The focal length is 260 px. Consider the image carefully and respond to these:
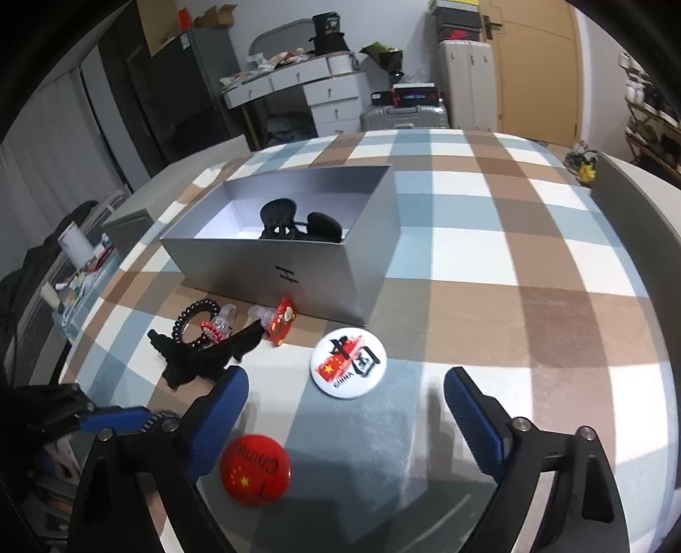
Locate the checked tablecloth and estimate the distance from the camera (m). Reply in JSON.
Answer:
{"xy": [489, 255], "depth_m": 0.181}

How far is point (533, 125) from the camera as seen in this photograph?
1342 millimetres

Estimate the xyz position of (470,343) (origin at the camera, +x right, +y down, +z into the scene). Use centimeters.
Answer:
(7.1, 2.8, 13.9)

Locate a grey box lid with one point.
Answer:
(629, 204)

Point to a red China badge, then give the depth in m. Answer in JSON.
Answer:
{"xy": [255, 470], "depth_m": 0.107}

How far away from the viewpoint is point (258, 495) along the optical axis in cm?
9.8

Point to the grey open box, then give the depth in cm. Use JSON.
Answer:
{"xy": [297, 272], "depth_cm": 14.4}

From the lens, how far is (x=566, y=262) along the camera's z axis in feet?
0.517

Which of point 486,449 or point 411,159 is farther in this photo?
point 411,159

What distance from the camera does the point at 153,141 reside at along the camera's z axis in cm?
167.0

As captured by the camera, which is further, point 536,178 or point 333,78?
point 333,78

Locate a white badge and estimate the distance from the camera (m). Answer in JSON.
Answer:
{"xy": [348, 362], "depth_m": 0.141}

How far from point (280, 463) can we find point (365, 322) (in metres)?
0.097

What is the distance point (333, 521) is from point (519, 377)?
0.400 feet

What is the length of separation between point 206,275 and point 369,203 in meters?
0.146

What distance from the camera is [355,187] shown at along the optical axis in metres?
0.197

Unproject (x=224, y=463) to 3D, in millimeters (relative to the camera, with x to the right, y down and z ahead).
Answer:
(-67, 92, 110)

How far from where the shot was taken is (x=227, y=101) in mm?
1368

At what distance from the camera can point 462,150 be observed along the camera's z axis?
12.88 inches

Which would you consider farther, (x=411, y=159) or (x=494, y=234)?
(x=411, y=159)

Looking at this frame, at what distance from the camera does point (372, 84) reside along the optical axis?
144.5 cm

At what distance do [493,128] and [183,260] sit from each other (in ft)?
5.542
